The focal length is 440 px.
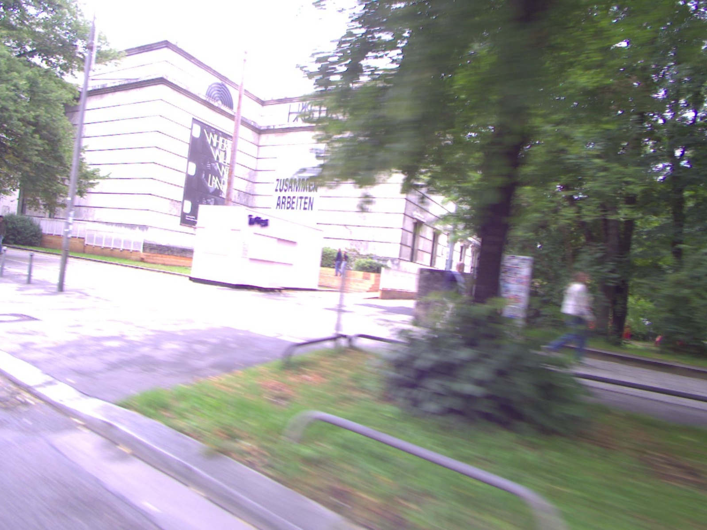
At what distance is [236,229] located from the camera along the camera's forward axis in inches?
673

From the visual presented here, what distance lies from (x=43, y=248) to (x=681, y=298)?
33606mm

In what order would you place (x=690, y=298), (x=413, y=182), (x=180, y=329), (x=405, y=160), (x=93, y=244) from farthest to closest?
1. (x=93, y=244)
2. (x=690, y=298)
3. (x=180, y=329)
4. (x=413, y=182)
5. (x=405, y=160)

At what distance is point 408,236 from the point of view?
1341 inches

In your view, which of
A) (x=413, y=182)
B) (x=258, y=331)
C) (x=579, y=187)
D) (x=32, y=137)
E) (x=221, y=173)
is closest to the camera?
(x=413, y=182)

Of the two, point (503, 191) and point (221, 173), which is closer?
point (503, 191)

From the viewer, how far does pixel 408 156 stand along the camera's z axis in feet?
9.22

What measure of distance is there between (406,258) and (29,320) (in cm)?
2880

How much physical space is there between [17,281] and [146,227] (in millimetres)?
19941

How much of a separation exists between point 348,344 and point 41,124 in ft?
54.0

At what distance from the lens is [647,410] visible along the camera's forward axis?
5566 millimetres

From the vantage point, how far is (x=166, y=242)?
105ft

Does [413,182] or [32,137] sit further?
[32,137]

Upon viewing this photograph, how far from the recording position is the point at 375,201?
5160 millimetres

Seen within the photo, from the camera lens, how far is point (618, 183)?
15.4ft

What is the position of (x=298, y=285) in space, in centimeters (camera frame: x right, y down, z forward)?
(-261, 97, 2072)

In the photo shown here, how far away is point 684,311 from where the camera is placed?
10.3 meters

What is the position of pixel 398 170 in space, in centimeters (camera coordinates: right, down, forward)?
(29, -59, 286)

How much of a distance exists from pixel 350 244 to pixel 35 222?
23944mm

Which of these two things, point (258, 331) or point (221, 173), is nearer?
point (258, 331)

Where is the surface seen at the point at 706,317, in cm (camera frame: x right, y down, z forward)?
(876, 126, 1114)

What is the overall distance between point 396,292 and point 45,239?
90.6 feet

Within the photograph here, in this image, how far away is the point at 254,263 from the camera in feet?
58.1
